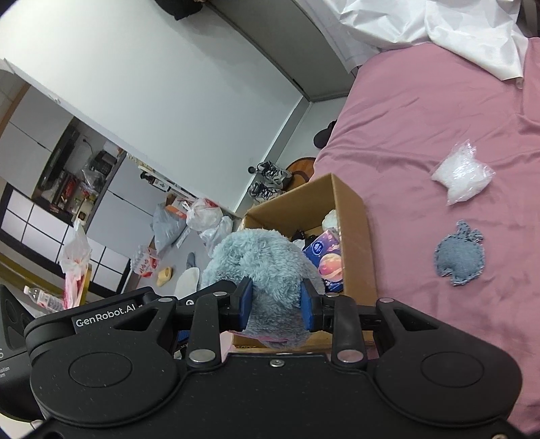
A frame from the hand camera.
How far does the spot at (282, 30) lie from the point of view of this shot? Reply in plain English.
The distance between the lens and the spot at (282, 30) is 103.8cm.

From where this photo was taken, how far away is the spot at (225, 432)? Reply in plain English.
The spot at (225, 432) sits 3.3cm from the camera.

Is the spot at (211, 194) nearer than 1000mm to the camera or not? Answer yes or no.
No.

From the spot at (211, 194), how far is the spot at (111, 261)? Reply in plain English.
The estimated distance from the spot at (111, 261) to the spot at (211, 194) is 190.0cm.

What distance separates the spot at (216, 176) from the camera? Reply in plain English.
In camera coordinates, the spot at (216, 176) has a depth of 129.3cm.

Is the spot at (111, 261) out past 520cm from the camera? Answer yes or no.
No.

